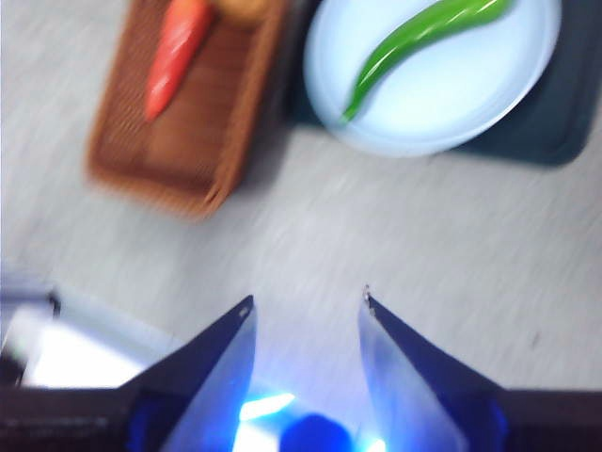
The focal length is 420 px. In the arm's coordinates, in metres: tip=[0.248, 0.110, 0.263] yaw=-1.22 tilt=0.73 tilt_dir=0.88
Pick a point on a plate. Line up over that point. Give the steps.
Plate: at (470, 94)
Going straight down, the gripper lands at: (432, 329)
Error right in the image ≈ 0.044 m
Error up in the image ≈ 0.189 m
Image right, in the arm's axes = (cos(yaw), sin(yaw)) = (cos(-1.22), sin(-1.22)) = (0.344, -0.939)
Image up, in the arm's axes = (-sin(yaw), cos(yaw)) = (0.939, 0.344)
Move = error right × image right + error up × image up = 0.044 × (0.344, -0.939) + 0.189 × (0.939, 0.344) = (0.193, 0.024) m
New position = tip + move = (0.248, 0.110) + (0.193, 0.024) = (0.441, 0.134) m
Length of the move = √(0.193² + 0.024²) = 0.194 m
Lined up already (within 0.02 m)? 0.194 ≥ 0.02, so no
